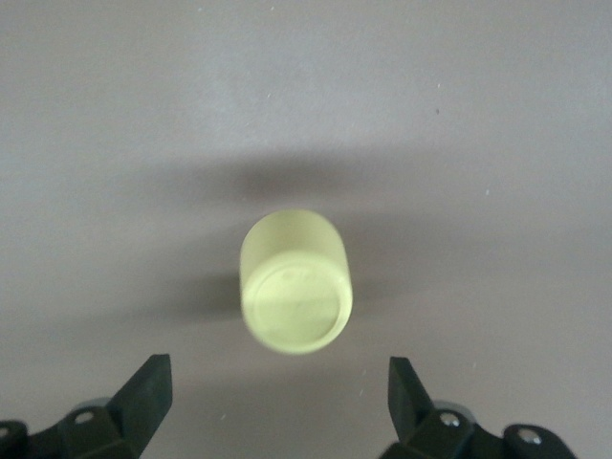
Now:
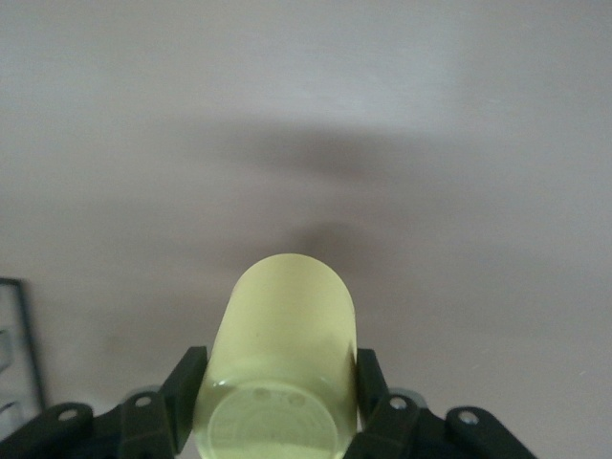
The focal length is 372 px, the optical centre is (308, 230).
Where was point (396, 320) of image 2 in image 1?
[254, 367]
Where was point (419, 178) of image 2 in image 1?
[219, 201]
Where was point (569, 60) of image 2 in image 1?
[331, 37]
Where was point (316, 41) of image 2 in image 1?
[49, 79]
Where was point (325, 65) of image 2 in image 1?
[69, 103]
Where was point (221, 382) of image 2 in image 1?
moved
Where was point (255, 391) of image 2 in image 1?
moved
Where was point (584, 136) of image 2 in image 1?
[378, 112]
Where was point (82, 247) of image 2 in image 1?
out of view
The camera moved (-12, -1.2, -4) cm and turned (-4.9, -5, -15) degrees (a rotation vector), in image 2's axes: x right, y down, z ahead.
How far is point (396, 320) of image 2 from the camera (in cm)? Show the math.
In image 1: (254, 367)
Lens distortion: small
Corrected for the turn = (254, 367) rotated by (4.9, 5, 15) degrees = (259, 317)
Parallax in x = 259 - 396 = -137 px
Pixels from centre = 259 - 308 = -49 px
Depth = (focal length * move right - pixels from centre * move ahead) / parallax = (372 * (-12) - (-49) * (-4)) / (-137) = (-4464 - 196) / (-137) = -4660 / (-137) = 34.0 cm
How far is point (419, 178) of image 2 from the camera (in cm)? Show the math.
In image 1: (219, 201)
Lens distortion: small
Corrected for the turn = (219, 201) rotated by (4.9, 5, 15) degrees = (266, 152)
Parallax in x = 266 - 419 = -153 px
Pixels from centre = 266 - 308 = -42 px
Depth = (focal length * move right - pixels from centre * move ahead) / parallax = (372 * (-12) - (-42) * (-4)) / (-153) = (-4464 - 168) / (-153) = -4632 / (-153) = 30.3 cm
